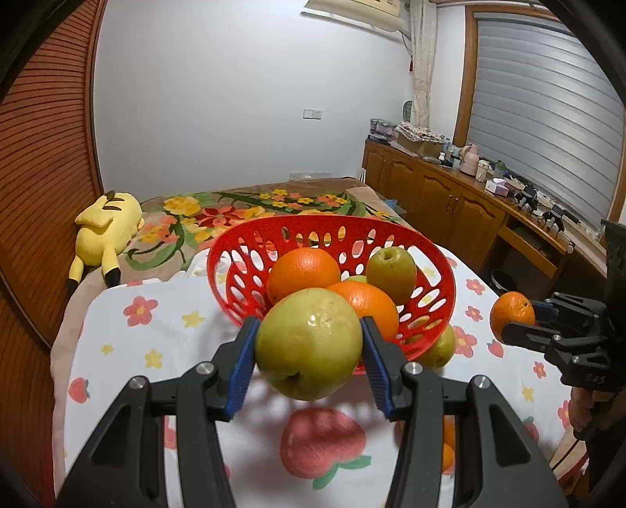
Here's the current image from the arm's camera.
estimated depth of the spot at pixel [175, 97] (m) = 1.316
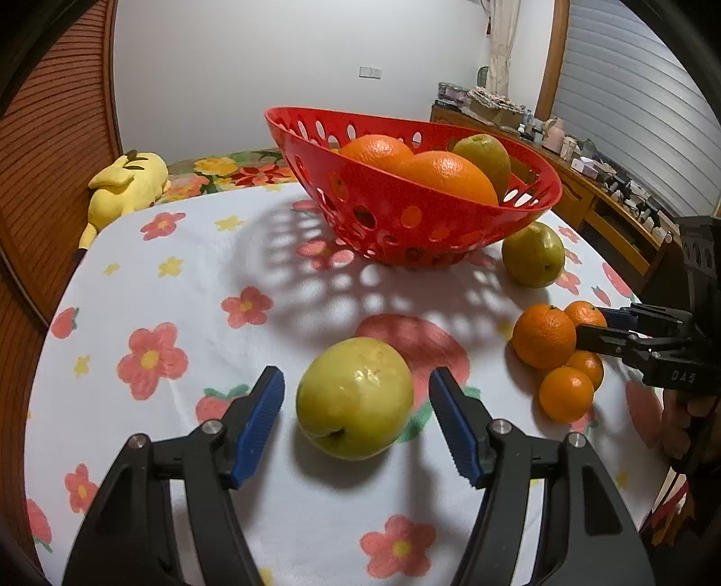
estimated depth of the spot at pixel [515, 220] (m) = 0.132
